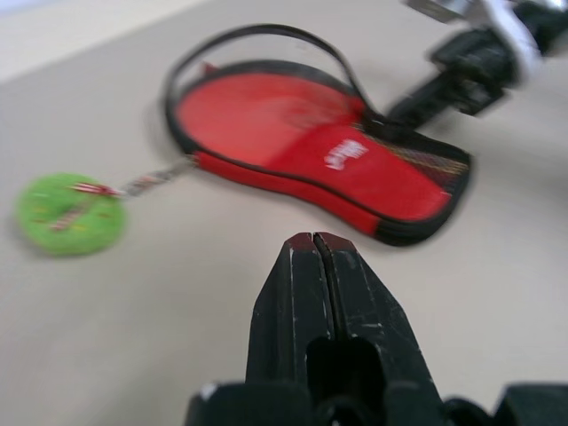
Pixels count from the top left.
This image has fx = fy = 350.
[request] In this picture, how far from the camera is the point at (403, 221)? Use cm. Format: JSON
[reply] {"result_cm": 23}
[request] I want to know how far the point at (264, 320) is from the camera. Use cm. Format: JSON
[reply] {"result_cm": 7}
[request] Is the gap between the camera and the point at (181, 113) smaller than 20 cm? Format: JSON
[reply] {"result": false}
